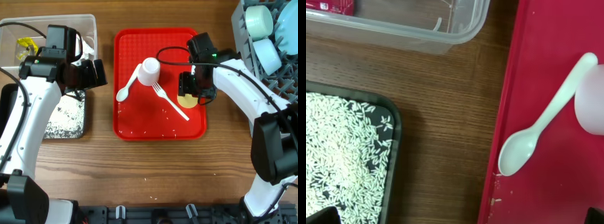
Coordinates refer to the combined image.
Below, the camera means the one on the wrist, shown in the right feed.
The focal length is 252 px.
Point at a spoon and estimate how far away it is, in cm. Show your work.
Position in the image: (541, 122)
Edge pixels: (499, 173), (590, 52)
Apparent size = sqrt((590 - 499)^2 + (173 - 52)^2) = 151 px
True size: about 15.9 cm
Distance = focal length * true size / apparent size = 252 * 15.9 / 151 = 26.5 cm
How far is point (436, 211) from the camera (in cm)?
26.1
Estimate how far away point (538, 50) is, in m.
0.26
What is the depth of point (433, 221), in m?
0.26
